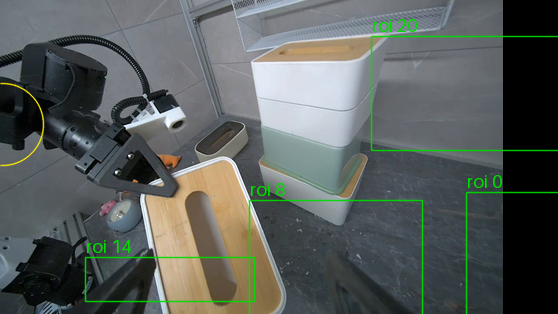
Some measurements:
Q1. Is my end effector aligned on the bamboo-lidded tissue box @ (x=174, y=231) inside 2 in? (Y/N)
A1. N

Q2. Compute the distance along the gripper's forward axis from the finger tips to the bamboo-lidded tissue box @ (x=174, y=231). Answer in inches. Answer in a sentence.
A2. Depth-wise, along the approach, the bamboo-lidded tissue box @ (x=174, y=231) lies in front of the fingers by 3.1 in.

